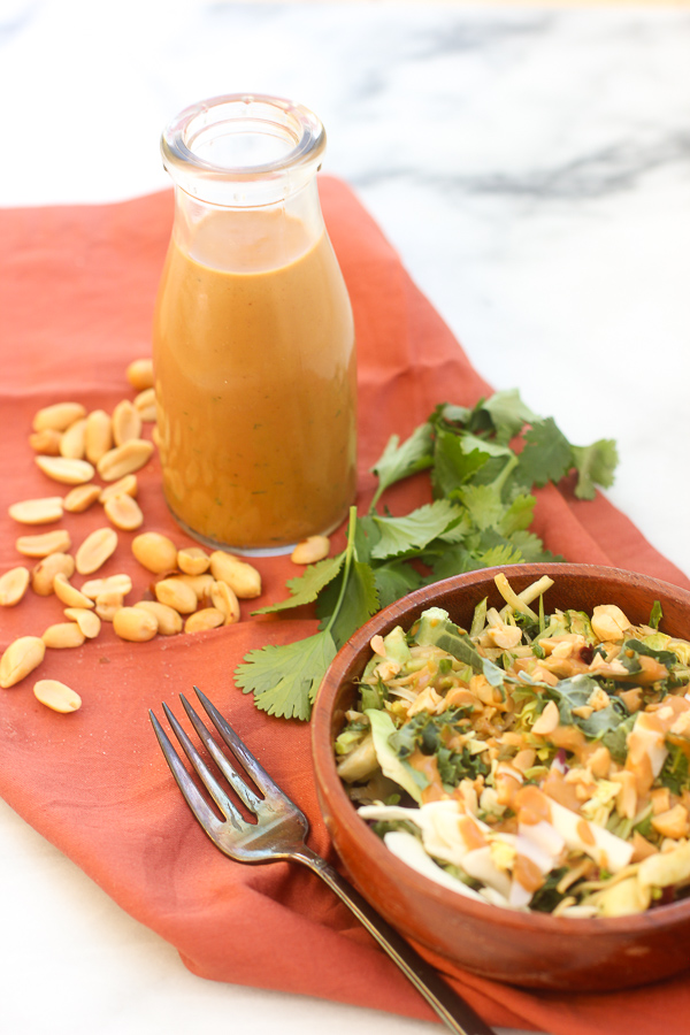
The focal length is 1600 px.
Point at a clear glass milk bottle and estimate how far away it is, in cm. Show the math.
Location: (253, 332)
Edge pixels: (239, 94), (263, 550)
Apparent span = √((263 - 239)² + (550 - 94)²) = 457 px
Real span ≈ 14.2 cm
Distance = focal length · real span / apparent span = 1600 · 14.2 / 457 = 49.7 cm
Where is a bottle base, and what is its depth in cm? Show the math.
Location: (244, 550)
Edge pixels: (182, 529), (338, 527)
Apparent span = √((338 - 182)² + (529 - 527)²) = 156 px
Real span ≈ 5.3 cm
Distance = focal length · real span / apparent span = 1600 · 5.3 / 156 = 54.4 cm
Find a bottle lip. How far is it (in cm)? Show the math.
Location: (240, 137)
Edge pixels: (161, 148), (324, 136)
Apparent span = √((324 - 161)² + (148 - 136)²) = 163 px
Real span ≈ 5.0 cm
Distance = focal length · real span / apparent span = 1600 · 5.0 / 163 = 49.1 cm
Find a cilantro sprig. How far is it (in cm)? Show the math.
Location: (431, 534)
Edge pixels: (242, 689), (552, 423)
Apparent span = √((552 - 242)² + (689 - 423)²) = 408 px
Real span ≈ 13.4 cm
Distance = focal length · real span / apparent span = 1600 · 13.4 / 408 = 52.5 cm
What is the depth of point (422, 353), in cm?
61.3
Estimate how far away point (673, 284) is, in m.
0.653
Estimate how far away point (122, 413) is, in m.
0.589
